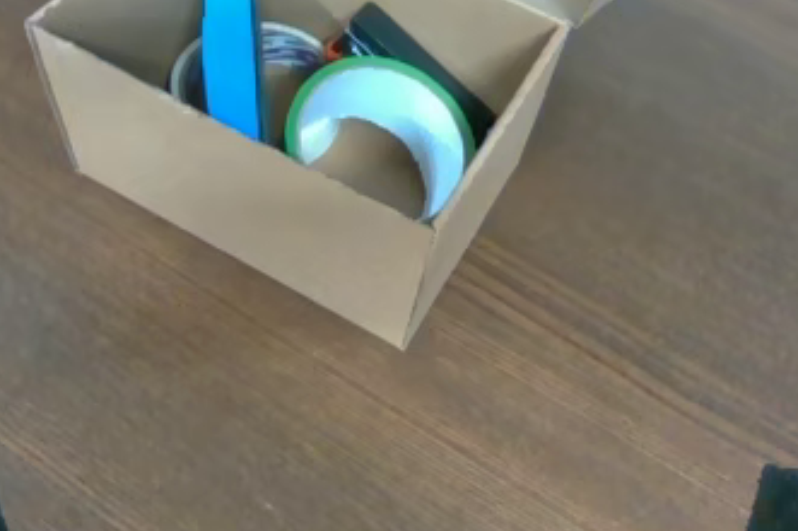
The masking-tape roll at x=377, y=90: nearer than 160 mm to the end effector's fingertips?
no
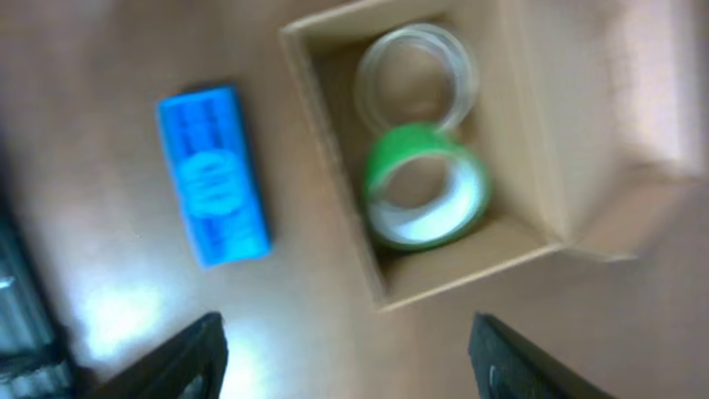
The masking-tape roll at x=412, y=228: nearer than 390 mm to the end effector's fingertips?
yes
